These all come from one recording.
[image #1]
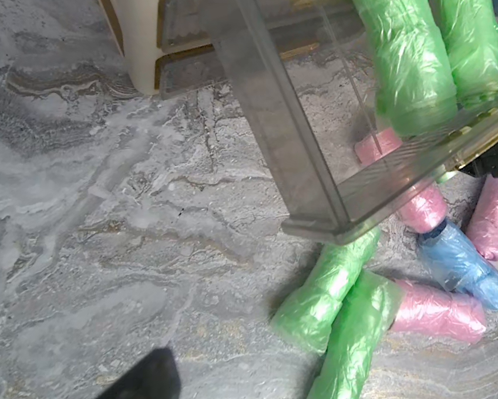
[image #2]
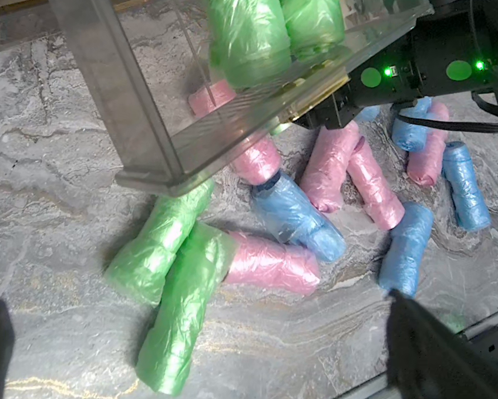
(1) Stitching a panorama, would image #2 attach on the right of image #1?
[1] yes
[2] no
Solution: 1
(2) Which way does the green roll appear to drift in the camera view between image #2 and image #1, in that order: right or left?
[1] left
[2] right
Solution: 2
